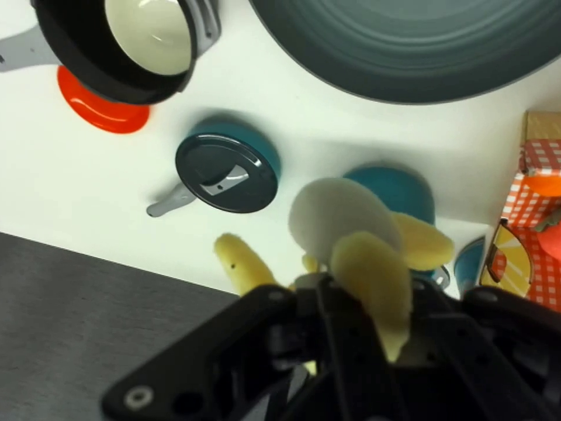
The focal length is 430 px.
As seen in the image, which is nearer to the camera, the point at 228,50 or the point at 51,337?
the point at 228,50

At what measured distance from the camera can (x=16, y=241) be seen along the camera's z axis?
1290mm

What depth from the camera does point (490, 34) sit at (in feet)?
1.00

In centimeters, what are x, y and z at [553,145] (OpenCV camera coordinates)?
(18.9, -4.5, 30.3)

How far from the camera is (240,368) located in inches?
4.06

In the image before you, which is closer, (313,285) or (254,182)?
(313,285)

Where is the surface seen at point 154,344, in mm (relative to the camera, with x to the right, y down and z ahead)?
(-339, 359, 1143)

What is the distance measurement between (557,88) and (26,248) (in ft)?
4.51

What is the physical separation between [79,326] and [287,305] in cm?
121.6

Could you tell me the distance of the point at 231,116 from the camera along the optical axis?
1.394ft

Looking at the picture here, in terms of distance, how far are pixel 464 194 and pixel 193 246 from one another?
0.37m

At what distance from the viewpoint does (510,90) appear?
34.4 centimetres

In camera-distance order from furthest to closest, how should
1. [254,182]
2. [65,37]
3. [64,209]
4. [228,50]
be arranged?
[64,209] > [254,182] > [228,50] > [65,37]

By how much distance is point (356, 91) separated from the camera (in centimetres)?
33.4

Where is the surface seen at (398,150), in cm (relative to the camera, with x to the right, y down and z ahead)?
(11.3, -5.7, 41.2)

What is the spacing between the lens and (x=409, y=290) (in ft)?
0.40

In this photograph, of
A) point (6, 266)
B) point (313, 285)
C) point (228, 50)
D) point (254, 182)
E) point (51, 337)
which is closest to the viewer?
point (313, 285)

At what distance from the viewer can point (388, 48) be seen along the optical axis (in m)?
0.33

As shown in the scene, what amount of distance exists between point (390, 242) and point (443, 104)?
260mm

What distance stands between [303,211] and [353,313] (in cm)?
7.0

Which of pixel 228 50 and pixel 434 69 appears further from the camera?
pixel 228 50

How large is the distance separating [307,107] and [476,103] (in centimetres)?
14.3

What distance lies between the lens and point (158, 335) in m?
1.16
